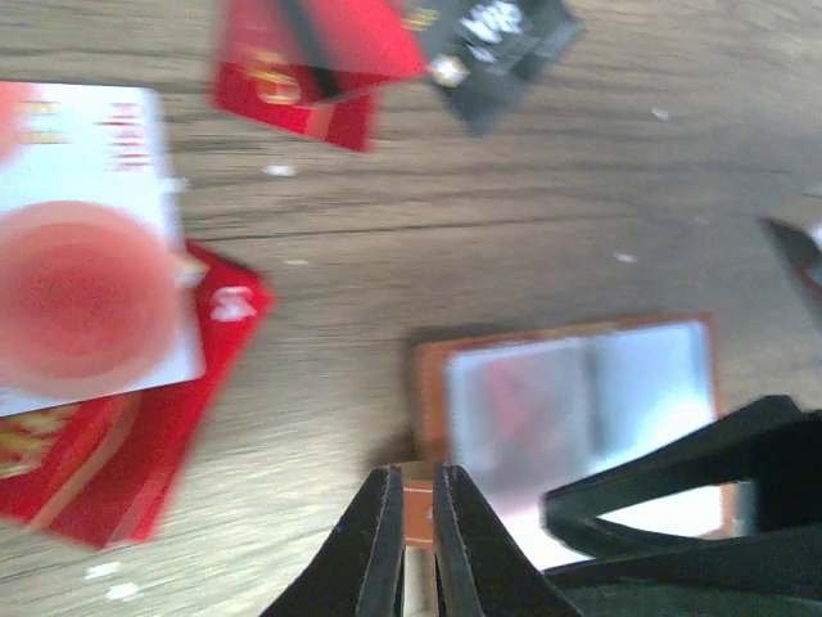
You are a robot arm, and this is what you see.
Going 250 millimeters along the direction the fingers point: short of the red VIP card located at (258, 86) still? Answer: no
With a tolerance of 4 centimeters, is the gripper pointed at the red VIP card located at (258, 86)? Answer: no
